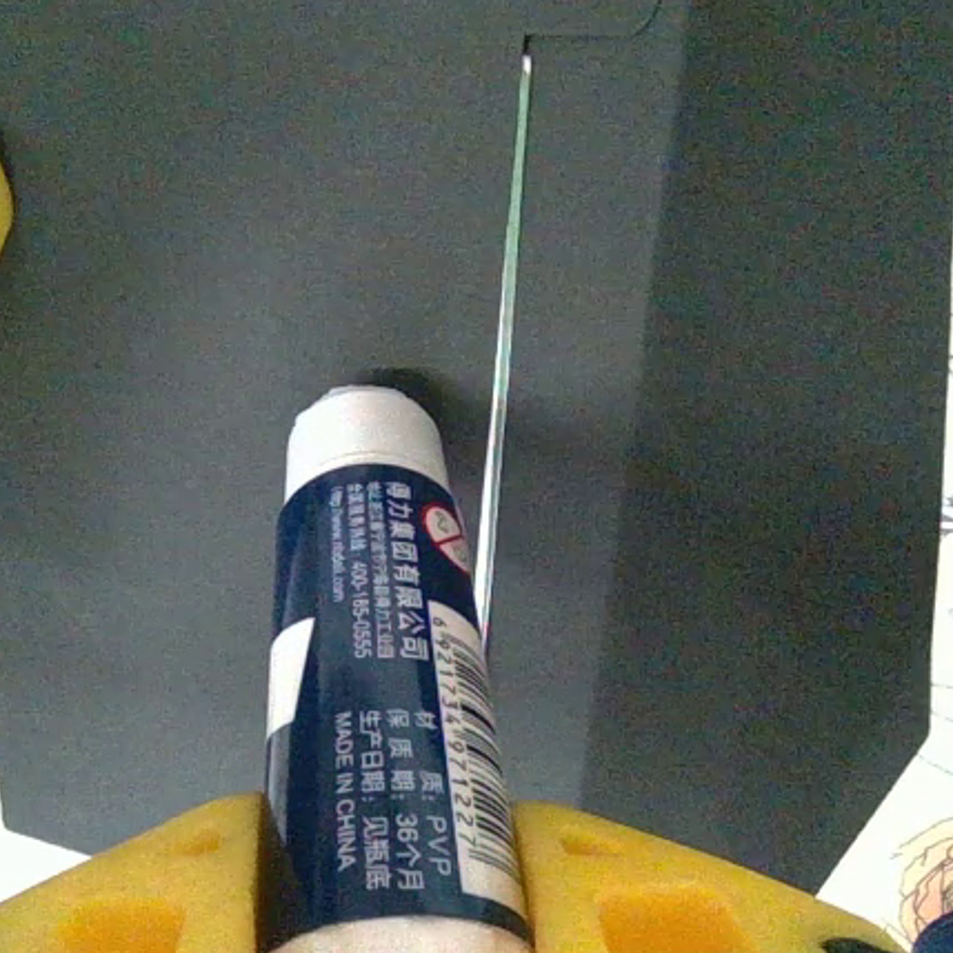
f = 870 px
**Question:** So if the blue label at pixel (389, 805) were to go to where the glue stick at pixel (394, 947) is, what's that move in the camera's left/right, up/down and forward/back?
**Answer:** 0.0 centimeters to the right, 0.9 centimeters down, 0.8 centimeters back

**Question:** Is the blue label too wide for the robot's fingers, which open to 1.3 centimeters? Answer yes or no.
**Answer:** yes

